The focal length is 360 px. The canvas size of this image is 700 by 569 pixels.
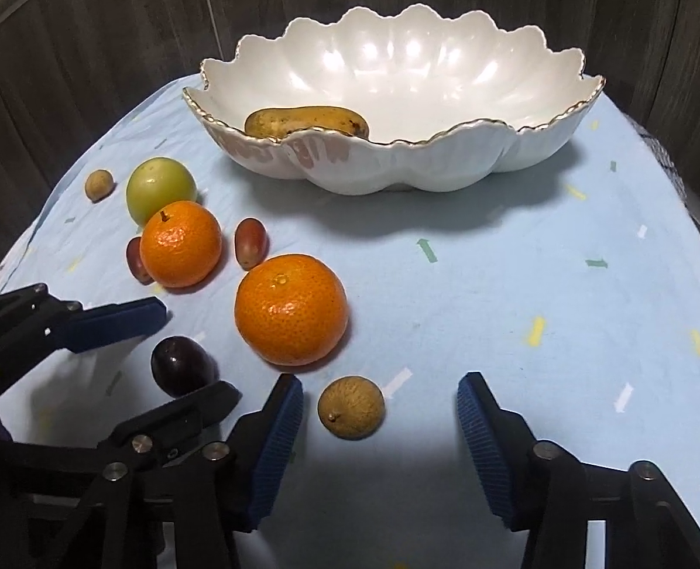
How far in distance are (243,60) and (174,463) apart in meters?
0.292

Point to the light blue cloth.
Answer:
(549, 292)

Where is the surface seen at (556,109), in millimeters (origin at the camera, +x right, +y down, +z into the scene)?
(134, -117, 189)

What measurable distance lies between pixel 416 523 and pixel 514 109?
0.273 meters

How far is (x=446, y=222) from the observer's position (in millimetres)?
184

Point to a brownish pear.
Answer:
[306, 120]

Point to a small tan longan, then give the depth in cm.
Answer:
(352, 405), 11.3 cm

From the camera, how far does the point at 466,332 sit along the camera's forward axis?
0.143 m

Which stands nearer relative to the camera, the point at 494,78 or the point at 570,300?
the point at 570,300

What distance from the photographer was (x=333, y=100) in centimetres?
28.2

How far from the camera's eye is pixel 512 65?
24.2cm

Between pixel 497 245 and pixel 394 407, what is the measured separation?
97mm

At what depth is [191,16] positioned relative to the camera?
1.254 ft

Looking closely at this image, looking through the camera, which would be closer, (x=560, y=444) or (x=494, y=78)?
(x=560, y=444)

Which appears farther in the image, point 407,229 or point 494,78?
point 494,78

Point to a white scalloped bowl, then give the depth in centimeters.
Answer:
(432, 170), 14.5 centimeters

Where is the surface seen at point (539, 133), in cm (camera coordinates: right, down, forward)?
(8.3, -6.8, 13.5)

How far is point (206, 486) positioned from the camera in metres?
0.064

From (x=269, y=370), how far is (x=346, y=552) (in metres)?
0.079

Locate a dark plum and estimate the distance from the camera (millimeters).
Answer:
(181, 366), 127 millimeters

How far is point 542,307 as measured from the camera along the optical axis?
0.472ft

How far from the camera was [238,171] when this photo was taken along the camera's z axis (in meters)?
0.239
